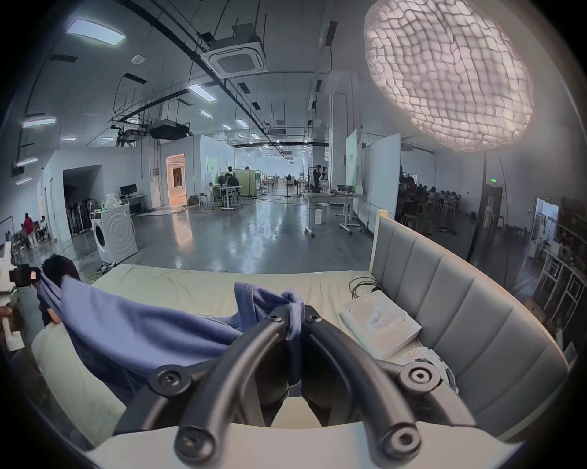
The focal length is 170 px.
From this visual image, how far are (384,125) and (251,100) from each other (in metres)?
5.202

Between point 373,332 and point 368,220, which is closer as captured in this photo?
point 373,332

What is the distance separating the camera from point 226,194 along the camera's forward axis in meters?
5.487

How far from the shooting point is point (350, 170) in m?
3.858

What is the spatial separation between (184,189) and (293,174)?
468.4 cm

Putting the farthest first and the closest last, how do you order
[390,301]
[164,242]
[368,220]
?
[368,220]
[164,242]
[390,301]

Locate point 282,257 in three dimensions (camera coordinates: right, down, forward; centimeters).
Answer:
(-15.1, 30.9, 231.3)

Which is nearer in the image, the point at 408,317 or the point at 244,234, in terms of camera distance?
the point at 408,317

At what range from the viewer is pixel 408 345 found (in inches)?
18.70

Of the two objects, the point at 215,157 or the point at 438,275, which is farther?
the point at 215,157

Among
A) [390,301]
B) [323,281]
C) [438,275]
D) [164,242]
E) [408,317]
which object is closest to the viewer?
[438,275]

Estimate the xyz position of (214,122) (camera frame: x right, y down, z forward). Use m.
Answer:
(-3.364, -4.790, 5.947)

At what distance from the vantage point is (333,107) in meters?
4.755

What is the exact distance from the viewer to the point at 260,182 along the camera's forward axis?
253.27 inches

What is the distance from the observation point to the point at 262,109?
236.51 inches

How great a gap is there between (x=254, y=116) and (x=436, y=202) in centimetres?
779.4

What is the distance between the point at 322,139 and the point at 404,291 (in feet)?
22.834

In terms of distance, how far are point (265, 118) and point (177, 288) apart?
7.745m

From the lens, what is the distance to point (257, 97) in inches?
209.69

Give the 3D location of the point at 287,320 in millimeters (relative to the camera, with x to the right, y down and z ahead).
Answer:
(-3, 45, 85)

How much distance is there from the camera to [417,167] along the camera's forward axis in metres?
5.038

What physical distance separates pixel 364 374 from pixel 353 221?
4282 millimetres

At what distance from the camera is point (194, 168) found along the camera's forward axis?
6.010m
